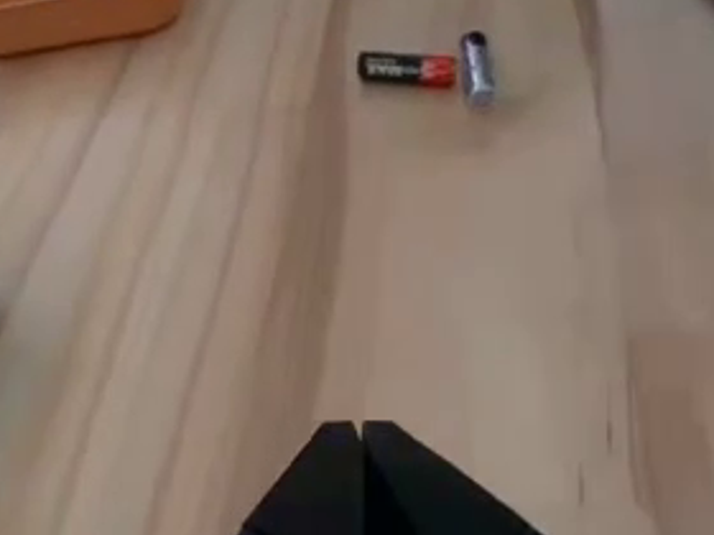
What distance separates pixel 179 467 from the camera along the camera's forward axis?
0.954 ft

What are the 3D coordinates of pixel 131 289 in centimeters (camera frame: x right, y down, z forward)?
(-9.9, 1.0, 35.5)

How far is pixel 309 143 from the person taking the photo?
1.341 feet

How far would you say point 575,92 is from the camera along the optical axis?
0.411 metres

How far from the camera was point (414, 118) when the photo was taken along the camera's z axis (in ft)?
1.351

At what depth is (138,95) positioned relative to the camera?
1.494ft

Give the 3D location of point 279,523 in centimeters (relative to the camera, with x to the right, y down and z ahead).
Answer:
(-0.7, 2.3, 7.2)

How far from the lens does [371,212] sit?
0.370 metres

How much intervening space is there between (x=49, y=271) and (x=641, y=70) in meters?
0.297

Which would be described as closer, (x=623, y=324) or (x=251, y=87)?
(x=623, y=324)

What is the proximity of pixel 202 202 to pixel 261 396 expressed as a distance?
11.8 cm

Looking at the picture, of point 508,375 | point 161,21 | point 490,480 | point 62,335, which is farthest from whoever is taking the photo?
point 161,21

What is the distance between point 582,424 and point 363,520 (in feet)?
0.744

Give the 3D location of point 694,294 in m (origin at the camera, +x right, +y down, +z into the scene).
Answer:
(0.125, 0.011, 0.321)

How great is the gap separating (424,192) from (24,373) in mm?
189

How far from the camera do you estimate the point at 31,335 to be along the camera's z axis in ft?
1.123

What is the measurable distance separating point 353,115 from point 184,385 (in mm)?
172

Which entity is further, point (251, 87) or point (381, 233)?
point (251, 87)

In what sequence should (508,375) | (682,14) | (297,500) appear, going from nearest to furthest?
(297,500) → (508,375) → (682,14)

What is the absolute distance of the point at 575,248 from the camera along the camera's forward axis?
0.343m

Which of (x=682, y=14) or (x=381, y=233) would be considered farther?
(x=682, y=14)

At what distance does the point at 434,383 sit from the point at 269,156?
0.512 ft

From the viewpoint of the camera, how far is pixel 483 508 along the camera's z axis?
7.9 centimetres
